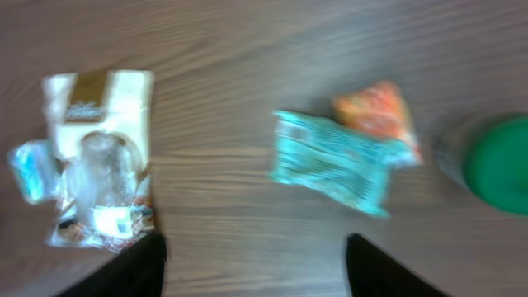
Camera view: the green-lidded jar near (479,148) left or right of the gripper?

right

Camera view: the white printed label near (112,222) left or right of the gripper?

left

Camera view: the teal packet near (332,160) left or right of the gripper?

right

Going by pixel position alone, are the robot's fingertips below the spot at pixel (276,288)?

no

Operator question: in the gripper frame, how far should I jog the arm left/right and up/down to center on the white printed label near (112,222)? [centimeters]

18.5 cm to the left, 14.9 cm down

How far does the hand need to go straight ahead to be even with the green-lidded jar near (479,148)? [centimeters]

around 9.0 cm

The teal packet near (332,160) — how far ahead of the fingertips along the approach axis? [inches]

around 5.9 in

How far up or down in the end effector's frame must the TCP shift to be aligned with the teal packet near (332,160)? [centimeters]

4.4 cm down

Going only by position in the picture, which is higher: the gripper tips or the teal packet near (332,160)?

the teal packet near (332,160)

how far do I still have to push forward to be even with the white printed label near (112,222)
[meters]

around 0.186 m

